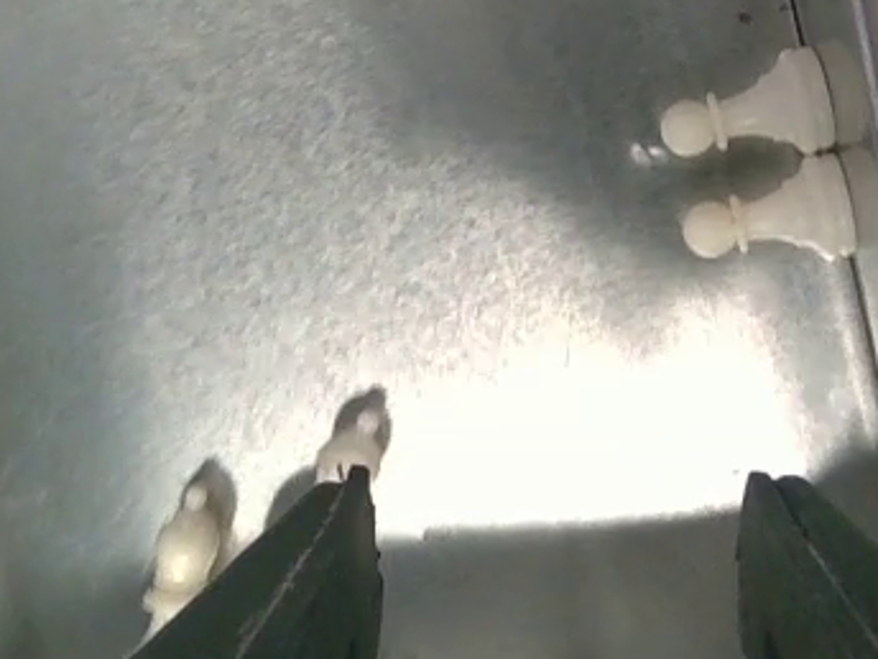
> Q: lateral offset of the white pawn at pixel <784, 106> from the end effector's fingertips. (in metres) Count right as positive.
+0.033
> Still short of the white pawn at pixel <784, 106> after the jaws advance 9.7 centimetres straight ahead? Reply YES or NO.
NO.
